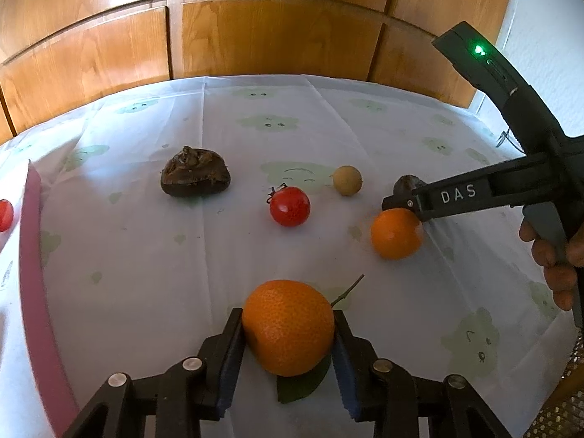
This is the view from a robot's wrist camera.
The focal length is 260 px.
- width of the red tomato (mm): 26
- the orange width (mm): 37
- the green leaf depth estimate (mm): 109
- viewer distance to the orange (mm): 93
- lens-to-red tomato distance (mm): 155
